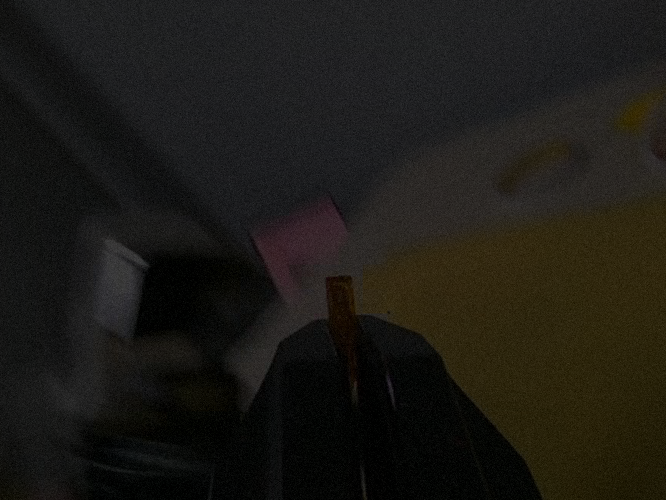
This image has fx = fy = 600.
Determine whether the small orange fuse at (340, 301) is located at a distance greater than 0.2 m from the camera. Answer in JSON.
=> {"answer": false}
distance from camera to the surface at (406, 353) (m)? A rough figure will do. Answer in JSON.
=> {"answer_m": 0.08}
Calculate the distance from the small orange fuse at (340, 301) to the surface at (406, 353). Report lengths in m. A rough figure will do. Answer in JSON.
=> {"answer_m": 0.02}
